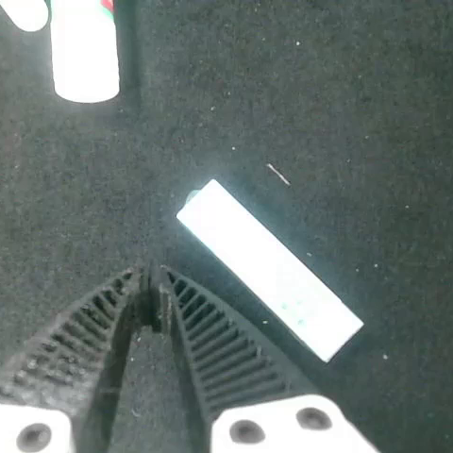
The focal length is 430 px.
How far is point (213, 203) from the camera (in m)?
0.127
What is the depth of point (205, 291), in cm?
11.4
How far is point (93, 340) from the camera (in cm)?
9.8
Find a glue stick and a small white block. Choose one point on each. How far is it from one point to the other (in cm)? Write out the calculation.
Glue stick: pixel (84, 49), depth ≈ 13.3 cm
Small white block: pixel (266, 269), depth ≈ 12.4 cm
Offset across the image ≈ 8.7 cm
Depth offset = 13.3 - 12.4 = 0.9 cm
Straight-line distance = √(offset across the image² + depth offset²) = √(8.7² + 0.9²) = 8.7 cm
